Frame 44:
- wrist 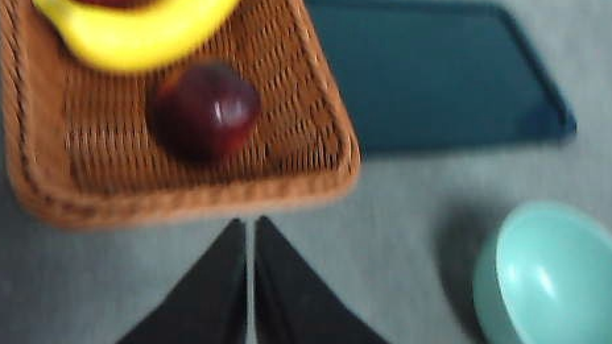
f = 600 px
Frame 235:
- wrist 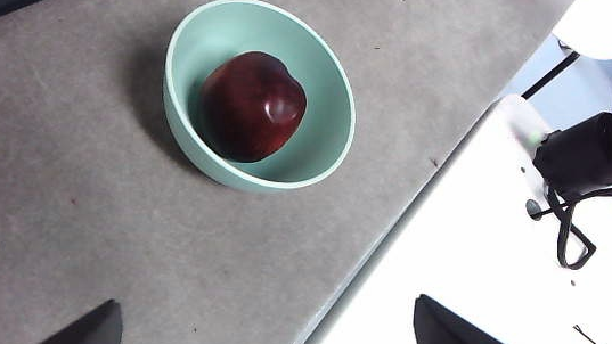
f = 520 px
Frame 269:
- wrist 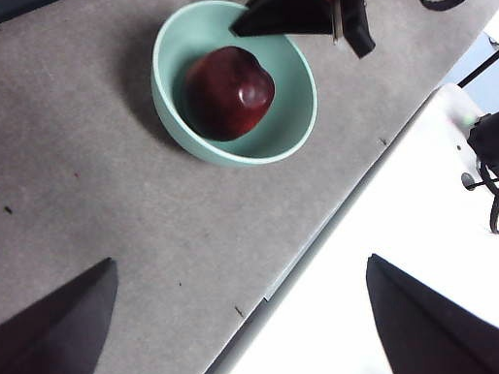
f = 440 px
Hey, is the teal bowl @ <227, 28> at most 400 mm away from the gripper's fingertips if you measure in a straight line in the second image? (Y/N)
Y

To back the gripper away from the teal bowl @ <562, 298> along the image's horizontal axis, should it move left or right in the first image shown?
left

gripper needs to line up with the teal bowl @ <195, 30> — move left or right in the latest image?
left

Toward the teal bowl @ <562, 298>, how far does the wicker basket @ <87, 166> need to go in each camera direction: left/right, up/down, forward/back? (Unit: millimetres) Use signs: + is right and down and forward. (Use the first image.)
+314, +102, +73

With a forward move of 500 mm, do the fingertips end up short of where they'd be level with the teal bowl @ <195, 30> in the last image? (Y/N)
N

